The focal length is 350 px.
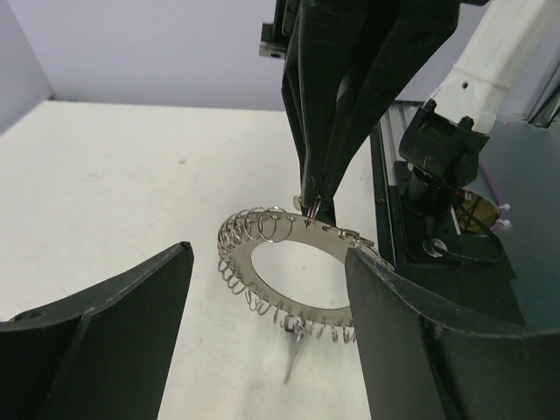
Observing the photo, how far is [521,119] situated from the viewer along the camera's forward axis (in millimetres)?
652

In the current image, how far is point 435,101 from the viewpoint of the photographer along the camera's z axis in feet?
1.248

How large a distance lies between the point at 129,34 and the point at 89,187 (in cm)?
33.8

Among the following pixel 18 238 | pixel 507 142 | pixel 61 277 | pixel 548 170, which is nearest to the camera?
pixel 61 277

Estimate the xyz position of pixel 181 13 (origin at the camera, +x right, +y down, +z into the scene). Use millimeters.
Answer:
(-179, -371, 632)

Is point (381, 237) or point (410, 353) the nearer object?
point (410, 353)

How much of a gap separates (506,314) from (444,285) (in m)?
0.067

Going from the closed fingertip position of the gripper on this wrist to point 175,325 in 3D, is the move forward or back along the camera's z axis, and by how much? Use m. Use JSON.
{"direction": "back", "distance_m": 0.020}

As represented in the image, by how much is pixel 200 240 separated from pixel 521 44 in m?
0.412

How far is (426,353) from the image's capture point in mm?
66

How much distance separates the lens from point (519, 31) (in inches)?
12.53

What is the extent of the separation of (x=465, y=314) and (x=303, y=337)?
30.6cm

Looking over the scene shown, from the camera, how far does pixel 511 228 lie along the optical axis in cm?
46.3

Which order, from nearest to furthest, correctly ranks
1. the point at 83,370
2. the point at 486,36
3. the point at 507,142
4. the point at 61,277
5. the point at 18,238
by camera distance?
the point at 83,370 < the point at 486,36 < the point at 61,277 < the point at 18,238 < the point at 507,142

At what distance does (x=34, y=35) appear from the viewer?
69.9 centimetres

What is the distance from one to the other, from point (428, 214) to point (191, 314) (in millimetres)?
330

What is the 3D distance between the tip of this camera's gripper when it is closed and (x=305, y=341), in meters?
0.245

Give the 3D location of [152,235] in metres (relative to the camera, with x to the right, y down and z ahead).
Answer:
(-0.172, 0.030, 0.470)

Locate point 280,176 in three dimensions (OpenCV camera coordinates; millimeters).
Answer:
(4, -60, 550)

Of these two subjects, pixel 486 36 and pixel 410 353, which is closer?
pixel 410 353

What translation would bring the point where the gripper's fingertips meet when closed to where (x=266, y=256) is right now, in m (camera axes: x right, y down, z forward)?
(-0.010, 0.038, 0.290)

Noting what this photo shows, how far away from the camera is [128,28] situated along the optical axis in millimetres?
663

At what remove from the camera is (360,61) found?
151 mm

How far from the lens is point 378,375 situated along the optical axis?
3.85 inches

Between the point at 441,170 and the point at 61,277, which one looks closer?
the point at 441,170

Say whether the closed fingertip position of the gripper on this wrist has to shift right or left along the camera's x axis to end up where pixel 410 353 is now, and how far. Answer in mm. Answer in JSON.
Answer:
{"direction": "right", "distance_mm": 34}

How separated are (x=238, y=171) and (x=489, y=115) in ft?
1.159
